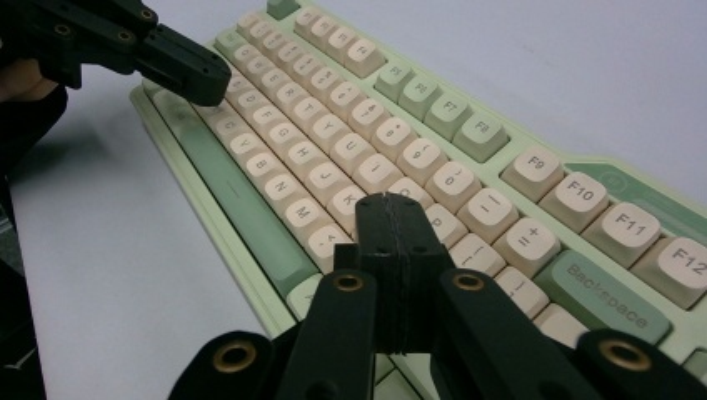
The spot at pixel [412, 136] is 27 millimetres above the table.
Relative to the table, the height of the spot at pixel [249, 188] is 23 millimetres.
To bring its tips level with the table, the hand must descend 58 millimetres.
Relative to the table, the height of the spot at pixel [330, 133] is 26 millimetres.
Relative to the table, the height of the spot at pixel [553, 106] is 0 millimetres.
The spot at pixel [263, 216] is 26 millimetres above the table.
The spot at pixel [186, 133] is 23 millimetres above the table.
